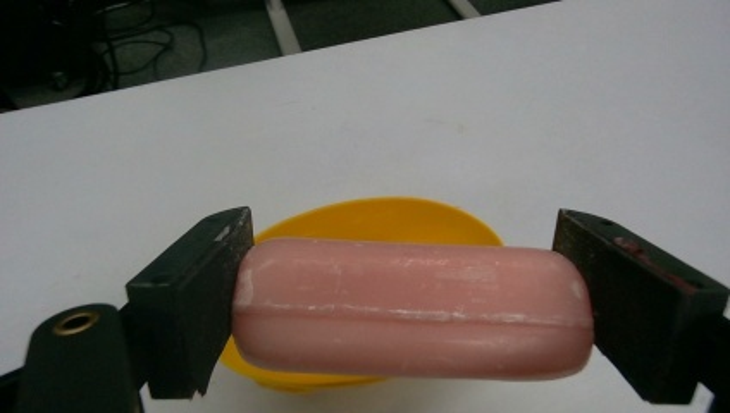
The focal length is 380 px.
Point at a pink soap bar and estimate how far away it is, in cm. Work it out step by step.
Position in the image: (376, 308)
Endpoints: (235, 302), (591, 317)
Apparent size = √((591 - 235)² + (317 - 302)²) = 356 px
Actual size ≈ 7.2 cm
Distance from the camera = focal length × actual size / apparent size = 380 × 7.2 / 356 = 7.7 cm
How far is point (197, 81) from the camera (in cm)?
29.5
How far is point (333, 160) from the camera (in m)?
0.256
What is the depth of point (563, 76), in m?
0.314
